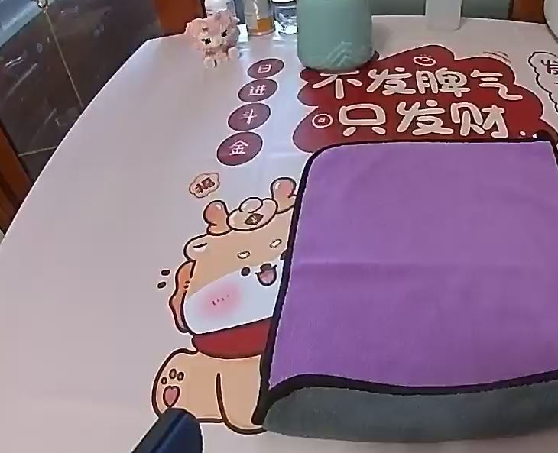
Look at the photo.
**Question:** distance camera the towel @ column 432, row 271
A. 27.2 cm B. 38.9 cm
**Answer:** B

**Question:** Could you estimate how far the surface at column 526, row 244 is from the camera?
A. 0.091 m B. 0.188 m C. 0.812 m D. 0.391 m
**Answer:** D

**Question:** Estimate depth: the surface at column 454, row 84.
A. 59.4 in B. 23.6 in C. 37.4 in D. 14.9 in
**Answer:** B

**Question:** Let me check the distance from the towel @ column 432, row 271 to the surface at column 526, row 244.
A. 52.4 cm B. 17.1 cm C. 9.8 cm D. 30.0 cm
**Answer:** C

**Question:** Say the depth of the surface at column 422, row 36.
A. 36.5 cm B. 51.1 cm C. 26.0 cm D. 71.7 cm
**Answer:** D

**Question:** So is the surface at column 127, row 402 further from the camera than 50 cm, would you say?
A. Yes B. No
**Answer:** B

